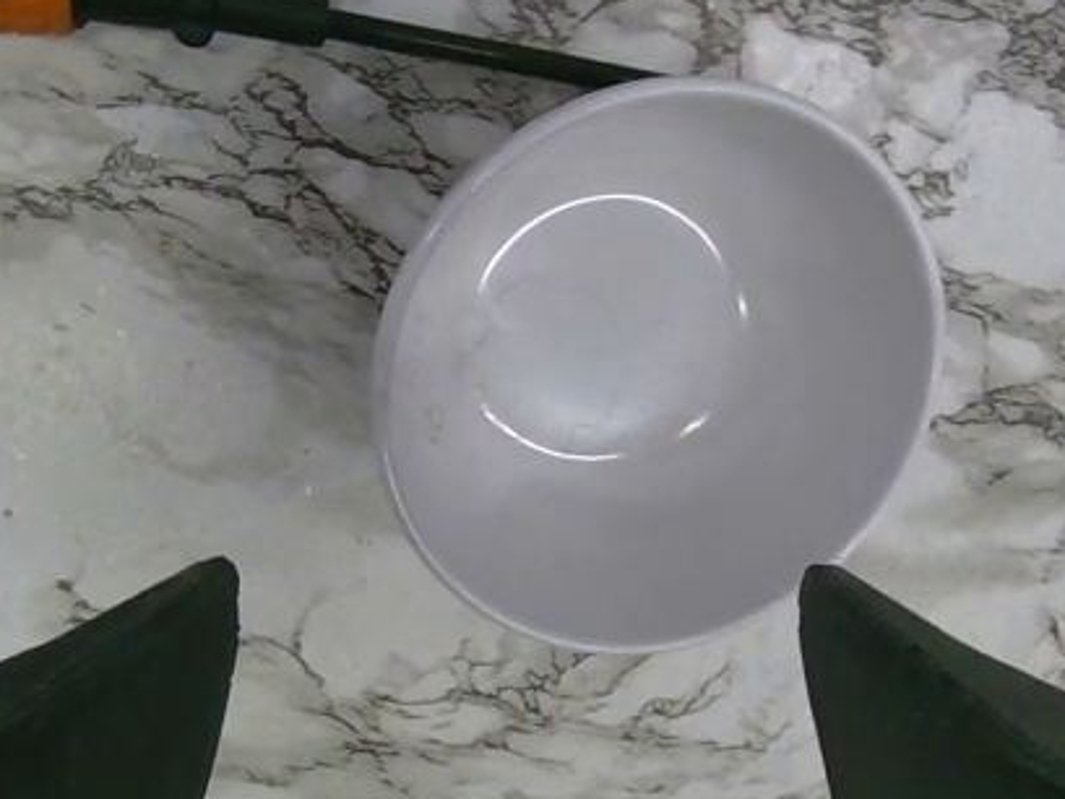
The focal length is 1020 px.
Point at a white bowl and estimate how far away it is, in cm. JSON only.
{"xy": [657, 355], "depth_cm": 23.5}
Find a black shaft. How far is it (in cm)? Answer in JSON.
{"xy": [464, 48], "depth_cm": 19.8}
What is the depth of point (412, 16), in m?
0.199
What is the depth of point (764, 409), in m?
0.233
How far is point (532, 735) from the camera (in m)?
0.276
